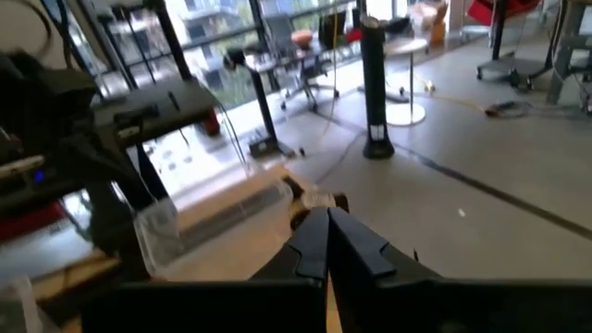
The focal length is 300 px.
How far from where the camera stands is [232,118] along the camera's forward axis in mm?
3494

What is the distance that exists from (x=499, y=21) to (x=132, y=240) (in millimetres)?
3954

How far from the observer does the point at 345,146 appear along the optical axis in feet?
8.44

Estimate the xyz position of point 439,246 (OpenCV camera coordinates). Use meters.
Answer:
(0.710, 0.409, 1.544)

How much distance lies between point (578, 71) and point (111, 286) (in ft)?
10.60

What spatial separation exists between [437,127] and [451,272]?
4.827ft

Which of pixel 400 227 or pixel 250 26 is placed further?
pixel 250 26

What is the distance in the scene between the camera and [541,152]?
6.590 feet

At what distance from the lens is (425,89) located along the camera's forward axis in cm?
321.5

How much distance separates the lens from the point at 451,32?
455.7 cm

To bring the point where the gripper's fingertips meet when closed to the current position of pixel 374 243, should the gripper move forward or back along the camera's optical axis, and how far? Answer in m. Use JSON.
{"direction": "back", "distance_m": 0.034}

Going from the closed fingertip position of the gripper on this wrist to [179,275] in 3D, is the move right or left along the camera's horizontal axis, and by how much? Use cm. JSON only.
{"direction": "left", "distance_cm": 18.1}

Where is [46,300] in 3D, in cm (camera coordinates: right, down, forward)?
(-47.6, 24.8, 55.5)

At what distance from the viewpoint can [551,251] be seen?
1399mm

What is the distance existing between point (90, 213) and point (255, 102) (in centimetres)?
336.4

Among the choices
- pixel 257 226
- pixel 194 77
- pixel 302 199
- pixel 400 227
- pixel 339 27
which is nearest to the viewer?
pixel 257 226

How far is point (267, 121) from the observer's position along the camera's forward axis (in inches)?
109.58

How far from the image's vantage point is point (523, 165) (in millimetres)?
1931

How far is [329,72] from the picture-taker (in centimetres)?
361.6

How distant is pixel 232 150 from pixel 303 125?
0.75 meters

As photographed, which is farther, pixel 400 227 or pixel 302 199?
pixel 400 227

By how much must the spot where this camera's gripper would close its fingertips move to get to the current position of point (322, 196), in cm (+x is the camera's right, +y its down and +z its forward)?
(2.6, 3.4, 43.6)

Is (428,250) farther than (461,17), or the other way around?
(461,17)

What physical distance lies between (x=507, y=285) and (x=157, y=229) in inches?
24.55

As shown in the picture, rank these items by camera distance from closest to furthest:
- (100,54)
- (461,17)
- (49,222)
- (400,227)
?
(100,54)
(400,227)
(49,222)
(461,17)

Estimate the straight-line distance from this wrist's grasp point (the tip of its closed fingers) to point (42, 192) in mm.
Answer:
367

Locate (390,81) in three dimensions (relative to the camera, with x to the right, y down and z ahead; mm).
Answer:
(1048, -1008, 3550)
